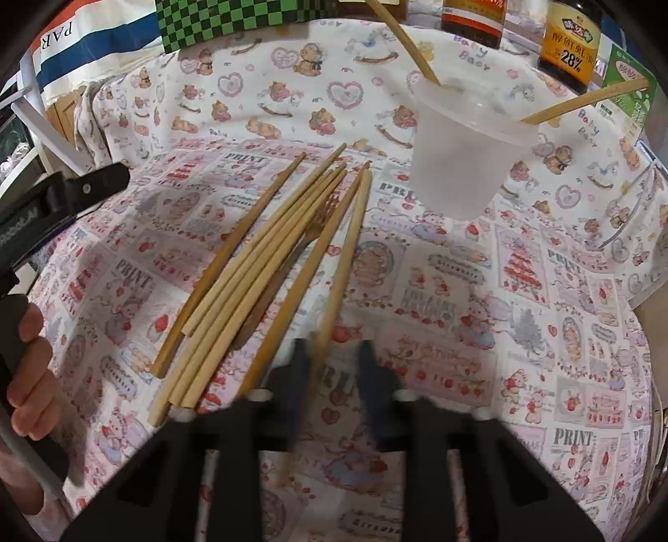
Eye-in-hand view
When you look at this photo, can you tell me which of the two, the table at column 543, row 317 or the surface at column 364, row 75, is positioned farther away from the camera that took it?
the surface at column 364, row 75
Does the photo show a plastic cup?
yes
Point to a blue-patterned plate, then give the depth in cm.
I can't tell, because I don't see any blue-patterned plate.
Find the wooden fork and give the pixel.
column 292, row 254
